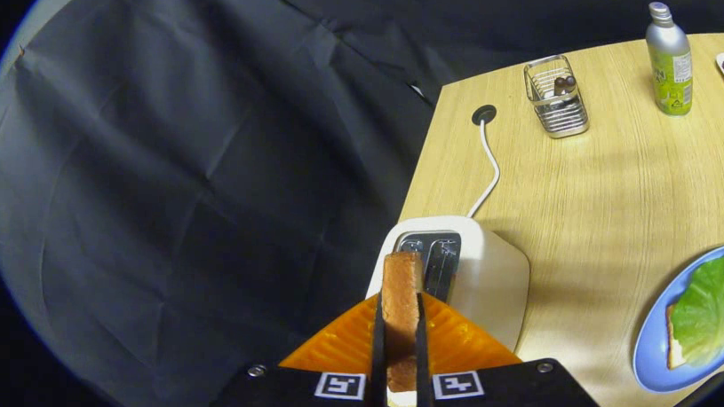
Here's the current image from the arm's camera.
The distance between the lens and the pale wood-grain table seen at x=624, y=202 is 10.1 inches.
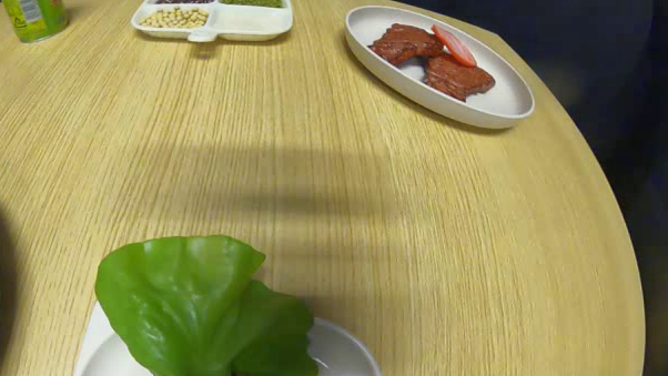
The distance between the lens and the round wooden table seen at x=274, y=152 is 9.0 inches.
